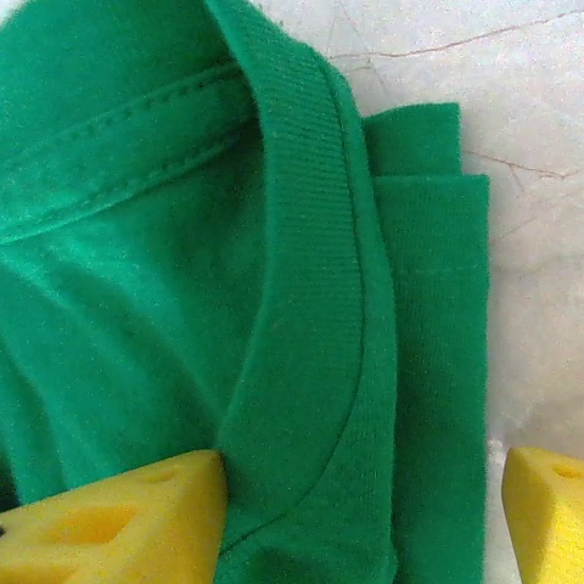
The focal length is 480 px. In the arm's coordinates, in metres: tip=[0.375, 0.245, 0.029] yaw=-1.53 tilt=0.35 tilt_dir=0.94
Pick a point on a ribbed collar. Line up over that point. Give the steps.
Ribbed collar: at (319, 243)
Where the gripper would land: (363, 473)
Gap right in the image ~ -0.006 m
Gap up in the image ~ 0.045 m
Image right, in the arm's axes = (cos(yaw), sin(yaw)) = (cos(-1.53), sin(-1.53)) = (0.041, -0.999)
Image up, in the arm's axes = (-sin(yaw), cos(yaw)) = (0.999, 0.041)
Move = gap right * image right + gap up * image up = -0.006 * (0.041, -0.999) + 0.045 * (0.999, 0.041) = (0.045, 0.008) m
Target = tip + move = (0.375, 0.245) + (0.045, 0.008) = (0.420, 0.253) m
Length of the move = sqrt(0.045**2 + 0.008**2) = 0.046 m
Lined up before the move (within 0.02 m)? 0.046 >= 0.02, so no
